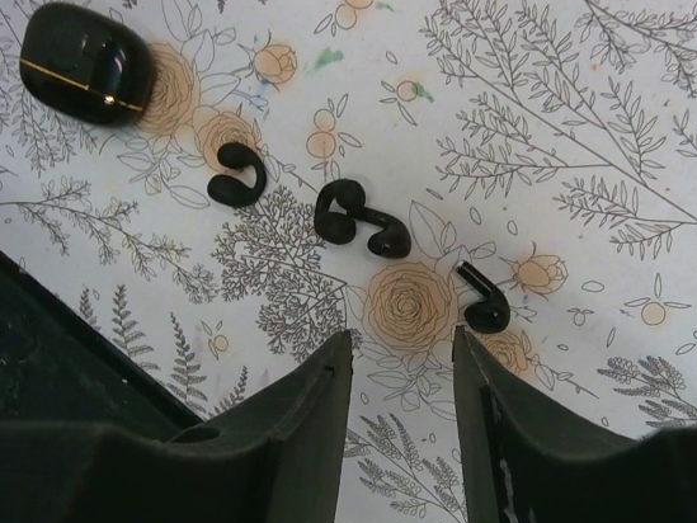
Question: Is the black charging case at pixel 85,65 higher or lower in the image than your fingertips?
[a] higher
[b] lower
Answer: a

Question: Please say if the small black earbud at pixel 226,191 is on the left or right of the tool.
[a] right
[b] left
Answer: b

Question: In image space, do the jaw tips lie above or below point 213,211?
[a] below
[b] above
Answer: a

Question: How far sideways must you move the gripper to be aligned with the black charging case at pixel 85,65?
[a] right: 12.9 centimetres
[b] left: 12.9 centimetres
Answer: b

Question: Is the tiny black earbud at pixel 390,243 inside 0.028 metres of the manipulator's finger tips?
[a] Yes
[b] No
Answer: b

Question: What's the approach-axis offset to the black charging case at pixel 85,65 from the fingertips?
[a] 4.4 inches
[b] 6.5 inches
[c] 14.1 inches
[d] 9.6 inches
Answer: a

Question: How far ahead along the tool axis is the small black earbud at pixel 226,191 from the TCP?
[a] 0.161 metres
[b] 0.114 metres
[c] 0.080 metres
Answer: c

